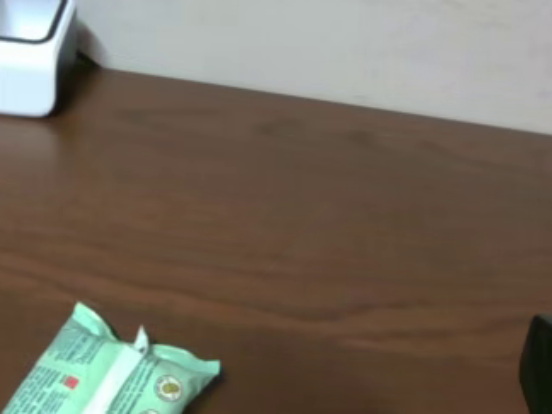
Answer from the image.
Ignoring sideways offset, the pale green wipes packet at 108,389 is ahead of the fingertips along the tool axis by 104mm.
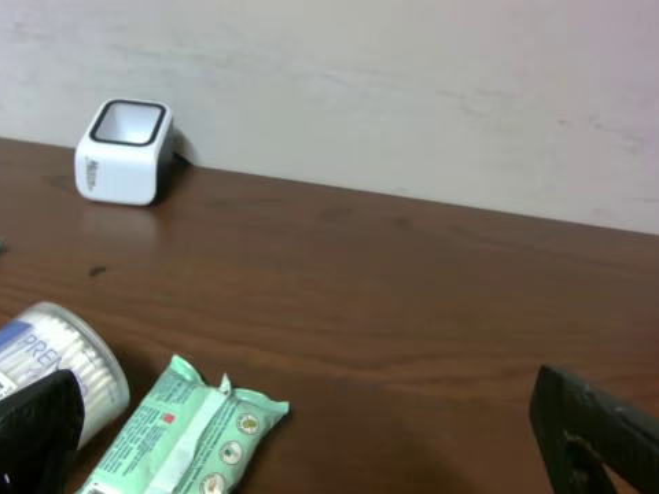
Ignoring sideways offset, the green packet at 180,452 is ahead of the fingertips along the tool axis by 92mm.
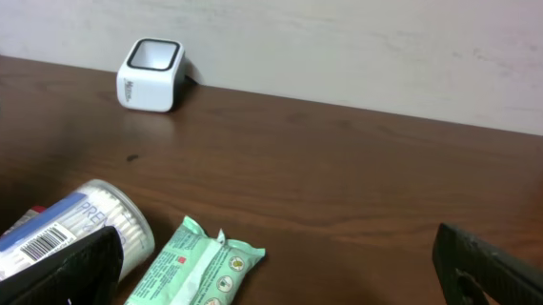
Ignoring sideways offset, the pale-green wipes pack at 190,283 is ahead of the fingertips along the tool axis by 92mm.
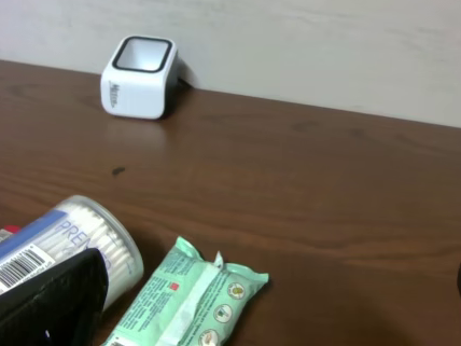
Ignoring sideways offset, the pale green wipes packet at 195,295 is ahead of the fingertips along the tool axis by 101mm.
